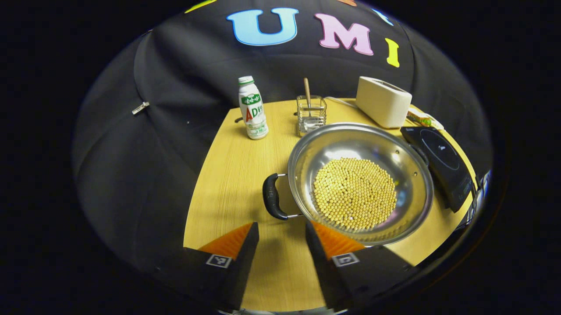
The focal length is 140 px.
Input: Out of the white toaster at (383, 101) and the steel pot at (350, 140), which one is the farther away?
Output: The white toaster is more distant.
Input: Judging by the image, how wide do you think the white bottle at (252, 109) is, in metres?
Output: Probably around 0.057 m.
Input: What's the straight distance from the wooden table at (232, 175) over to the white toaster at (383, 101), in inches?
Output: They're about 20.3 in apart.
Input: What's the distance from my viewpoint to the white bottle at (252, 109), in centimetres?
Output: It's 31.5 cm away.
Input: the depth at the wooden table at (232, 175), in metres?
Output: The camera is 0.294 m from the wooden table at (232, 175).
